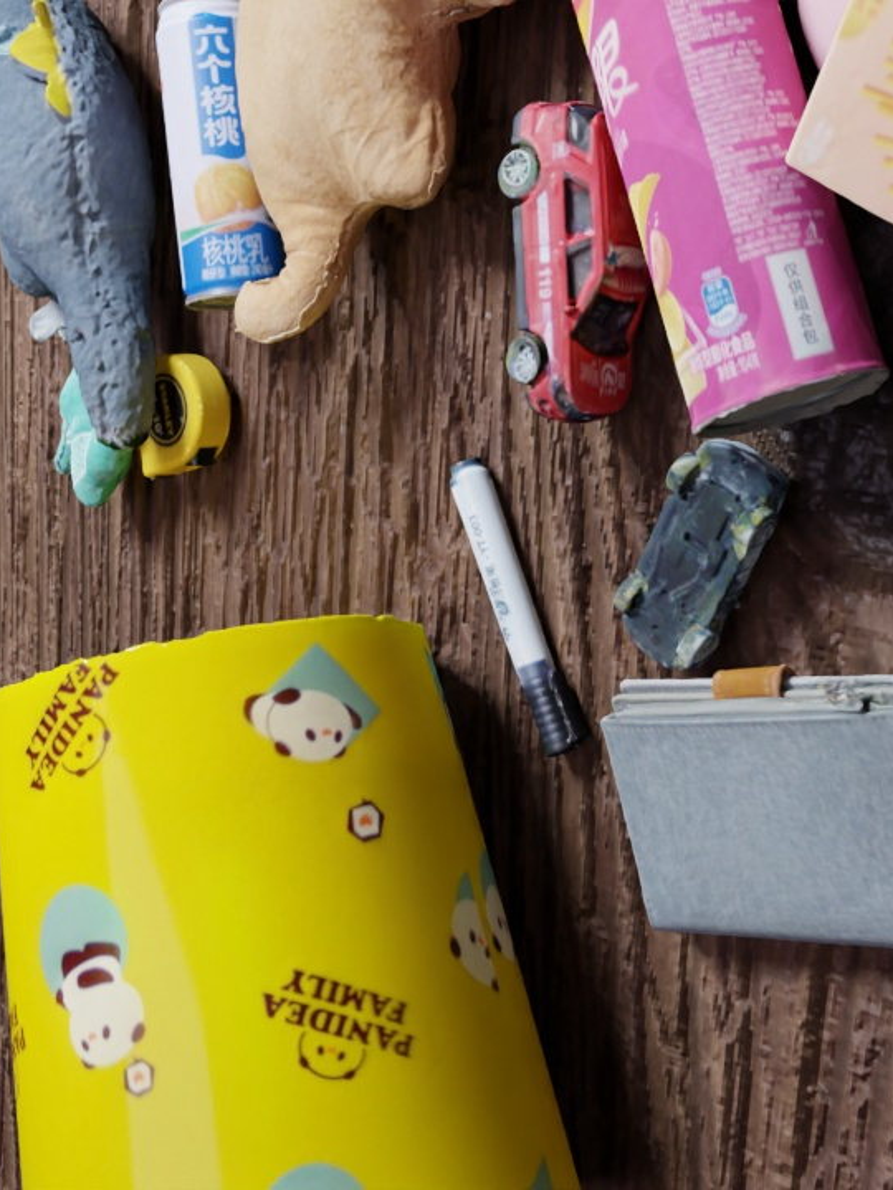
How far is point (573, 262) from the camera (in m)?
0.55
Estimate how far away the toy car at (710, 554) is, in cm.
56.4
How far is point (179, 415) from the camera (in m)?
0.74
